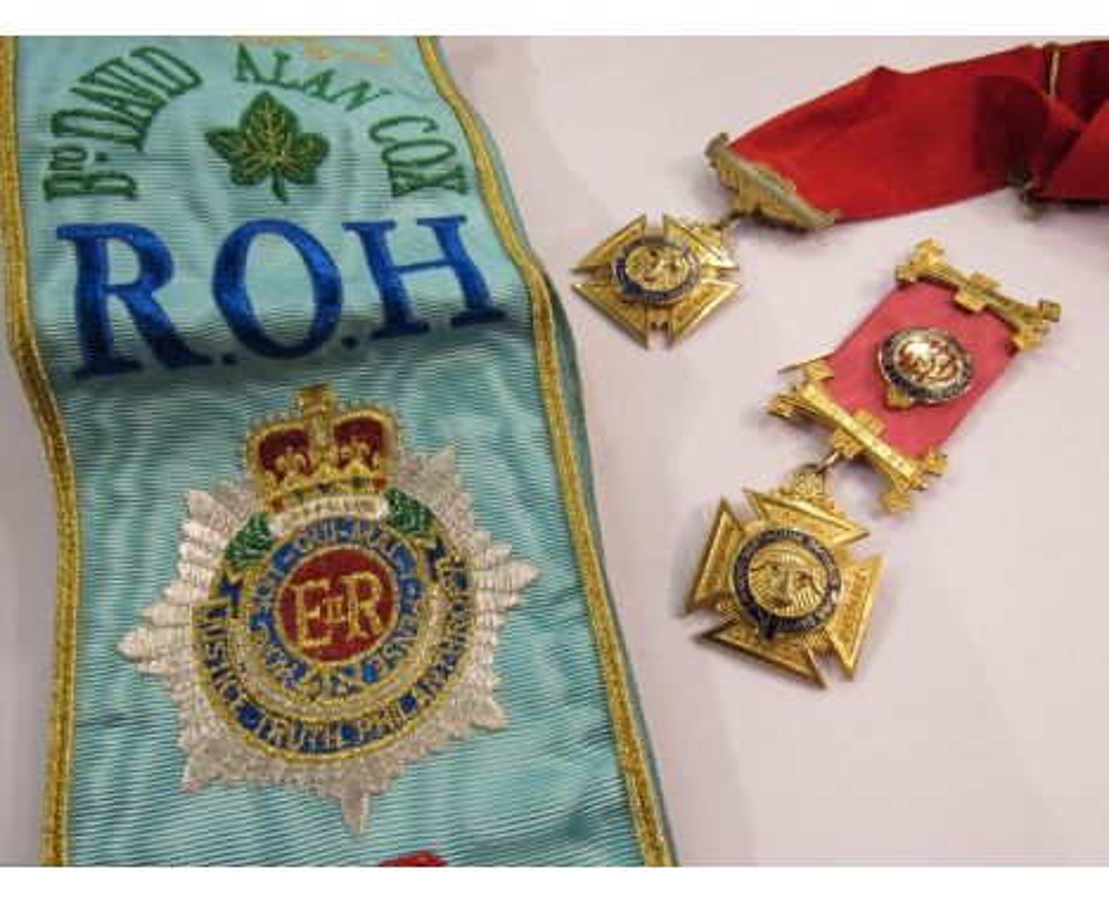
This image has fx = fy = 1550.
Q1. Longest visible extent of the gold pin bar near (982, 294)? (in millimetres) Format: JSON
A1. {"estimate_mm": 37}

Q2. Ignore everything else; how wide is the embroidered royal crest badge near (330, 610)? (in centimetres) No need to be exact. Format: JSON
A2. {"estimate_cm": 8}

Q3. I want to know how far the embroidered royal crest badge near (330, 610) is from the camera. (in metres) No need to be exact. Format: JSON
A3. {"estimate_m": 0.31}

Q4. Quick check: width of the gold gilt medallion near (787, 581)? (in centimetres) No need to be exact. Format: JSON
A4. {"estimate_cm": 4}

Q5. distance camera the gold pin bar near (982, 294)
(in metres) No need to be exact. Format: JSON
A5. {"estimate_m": 0.36}

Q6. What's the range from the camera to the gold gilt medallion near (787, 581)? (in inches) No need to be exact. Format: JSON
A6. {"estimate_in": 13}

